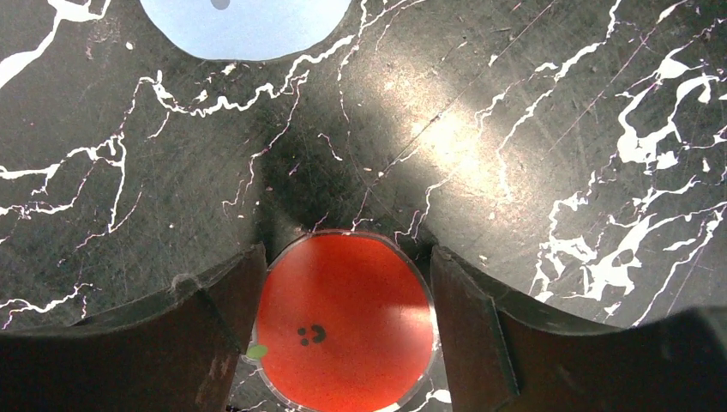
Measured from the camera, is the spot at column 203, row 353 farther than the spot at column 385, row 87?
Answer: no
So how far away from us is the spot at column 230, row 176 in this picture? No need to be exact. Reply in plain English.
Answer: Along the camera's viewing axis, the spot at column 230, row 176 is 15 cm out.
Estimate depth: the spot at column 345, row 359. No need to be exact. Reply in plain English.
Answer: The spot at column 345, row 359 appears at a camera distance of 16 cm.
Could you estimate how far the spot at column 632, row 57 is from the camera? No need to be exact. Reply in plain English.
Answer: The scene depth at the spot at column 632, row 57 is 14 cm.
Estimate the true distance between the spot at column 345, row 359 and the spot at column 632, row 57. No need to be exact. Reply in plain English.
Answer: The distance of the spot at column 345, row 359 from the spot at column 632, row 57 is about 16 cm.
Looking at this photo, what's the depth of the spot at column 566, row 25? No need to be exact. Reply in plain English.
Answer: In camera coordinates, the spot at column 566, row 25 has a depth of 13 cm.
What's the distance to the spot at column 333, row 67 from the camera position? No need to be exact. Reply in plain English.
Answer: Along the camera's viewing axis, the spot at column 333, row 67 is 14 cm out.
